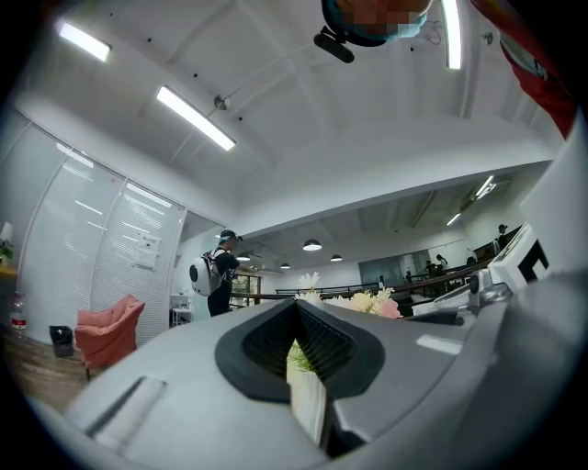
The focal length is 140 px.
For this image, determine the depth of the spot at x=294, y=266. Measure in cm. ~767.1cm.
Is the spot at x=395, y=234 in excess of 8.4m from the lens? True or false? False.
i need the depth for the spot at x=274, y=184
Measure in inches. ~112.4in.
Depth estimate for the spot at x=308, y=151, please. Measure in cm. ~265.5cm.
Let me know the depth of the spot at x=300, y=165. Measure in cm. ~262.9cm.
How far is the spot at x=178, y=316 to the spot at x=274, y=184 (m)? ~4.083m.
